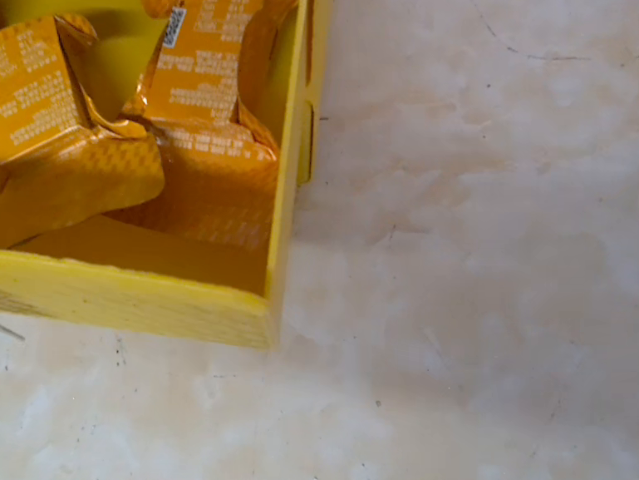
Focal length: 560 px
Measured from the camera, point 199,216 is 17.7 cm away.
Measured from the camera, point 296,126 is 14.3 cm away.
Measured from the camera, point 537,409 is 24.6 cm away.
